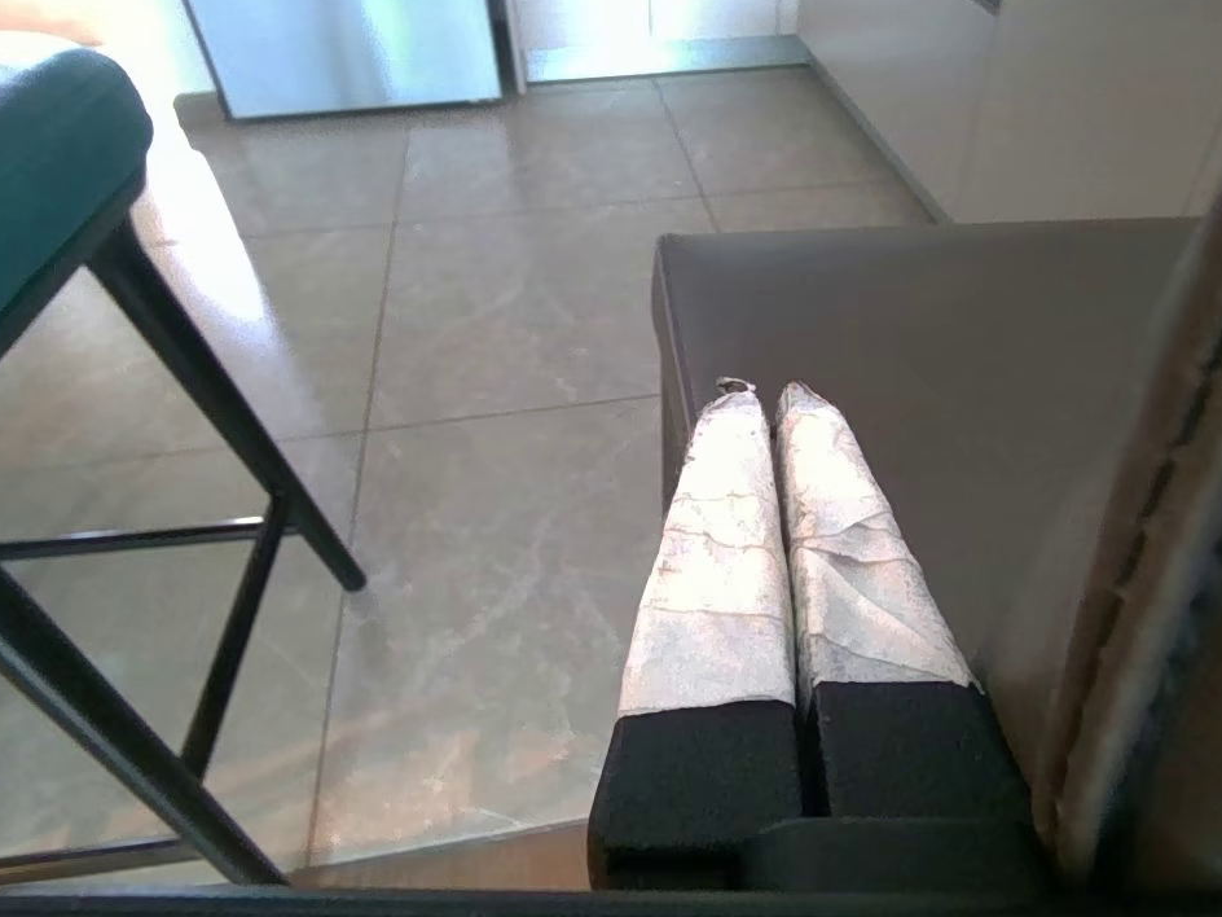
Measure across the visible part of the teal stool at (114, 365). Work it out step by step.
Physical size ~ 61.0 cm
Edge pixels: (114, 64), (114, 868)
Size in the image = 868 - 64 = 804 px
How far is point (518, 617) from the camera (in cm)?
98.1
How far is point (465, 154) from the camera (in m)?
1.853
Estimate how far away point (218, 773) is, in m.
0.849
